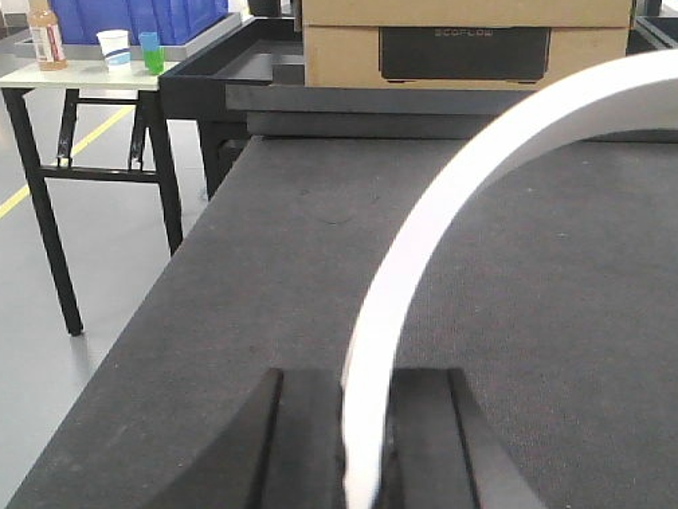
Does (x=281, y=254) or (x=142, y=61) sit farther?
(x=142, y=61)

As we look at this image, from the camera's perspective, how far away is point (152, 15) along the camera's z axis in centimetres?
151.1

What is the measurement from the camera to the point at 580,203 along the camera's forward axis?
798 mm

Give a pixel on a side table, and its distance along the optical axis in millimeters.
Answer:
(59, 70), 1536 millimeters

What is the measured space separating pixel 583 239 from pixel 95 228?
7.013 feet

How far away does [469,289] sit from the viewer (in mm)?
653

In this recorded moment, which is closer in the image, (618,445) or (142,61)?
(618,445)

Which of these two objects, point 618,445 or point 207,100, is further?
point 207,100

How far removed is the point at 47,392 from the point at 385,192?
129.2cm

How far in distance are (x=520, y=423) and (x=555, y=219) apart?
33.6 centimetres

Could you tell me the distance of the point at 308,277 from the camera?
69.2 cm

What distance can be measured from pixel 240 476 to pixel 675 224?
2.526 ft

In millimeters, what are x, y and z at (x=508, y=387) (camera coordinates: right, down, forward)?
(133, 104, 530)

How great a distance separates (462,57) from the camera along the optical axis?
971mm

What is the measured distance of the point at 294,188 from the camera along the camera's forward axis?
2.916 ft

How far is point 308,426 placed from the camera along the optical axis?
0.298ft

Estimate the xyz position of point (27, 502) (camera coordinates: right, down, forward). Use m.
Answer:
(-0.209, 0.166, 0.465)

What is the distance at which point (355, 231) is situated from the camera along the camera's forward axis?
769 mm

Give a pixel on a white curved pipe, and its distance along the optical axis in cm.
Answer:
(502, 139), 11.0 cm
